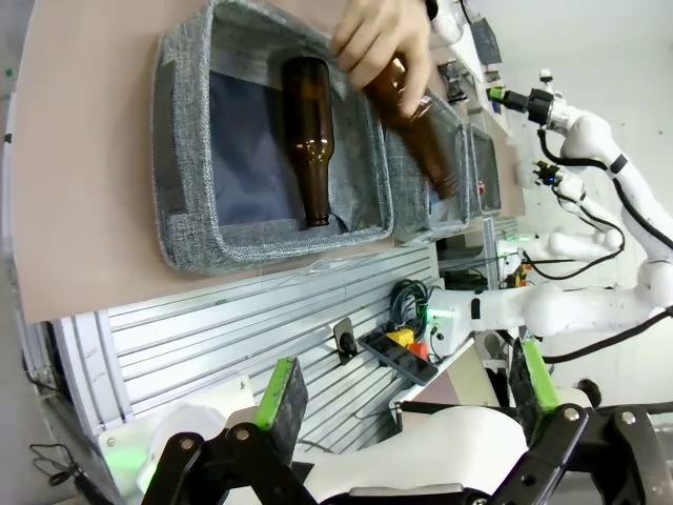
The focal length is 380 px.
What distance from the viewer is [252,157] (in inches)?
14.98

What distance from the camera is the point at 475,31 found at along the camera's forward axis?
68.34 inches

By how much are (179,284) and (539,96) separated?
0.94 metres

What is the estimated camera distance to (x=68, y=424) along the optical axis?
1.710ft

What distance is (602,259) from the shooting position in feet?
5.72

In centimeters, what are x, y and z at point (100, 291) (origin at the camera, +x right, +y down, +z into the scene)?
(-18.0, 2.6, 25.1)

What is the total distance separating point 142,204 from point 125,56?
136 mm

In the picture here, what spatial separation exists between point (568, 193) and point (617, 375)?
7.543ft

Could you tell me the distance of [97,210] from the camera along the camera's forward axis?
251 mm

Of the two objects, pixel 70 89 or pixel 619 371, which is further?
pixel 619 371

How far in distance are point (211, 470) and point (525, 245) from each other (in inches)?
85.94

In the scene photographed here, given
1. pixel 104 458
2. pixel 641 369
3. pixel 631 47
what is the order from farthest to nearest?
pixel 641 369
pixel 631 47
pixel 104 458

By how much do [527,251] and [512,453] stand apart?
6.463 feet

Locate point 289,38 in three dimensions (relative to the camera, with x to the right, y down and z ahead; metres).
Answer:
(-0.048, -0.224, 0.342)

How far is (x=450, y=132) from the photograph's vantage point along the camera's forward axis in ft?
2.44

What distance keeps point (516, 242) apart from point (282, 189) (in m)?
1.86

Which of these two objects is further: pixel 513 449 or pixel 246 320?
pixel 246 320

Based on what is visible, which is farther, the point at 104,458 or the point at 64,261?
the point at 104,458

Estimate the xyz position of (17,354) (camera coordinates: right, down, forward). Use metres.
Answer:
(-0.804, 0.241, 0.690)

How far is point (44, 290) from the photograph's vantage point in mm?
213

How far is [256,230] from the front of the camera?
1.231ft

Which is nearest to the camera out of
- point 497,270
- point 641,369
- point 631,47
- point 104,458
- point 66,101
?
point 66,101

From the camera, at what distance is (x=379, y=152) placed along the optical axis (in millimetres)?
479
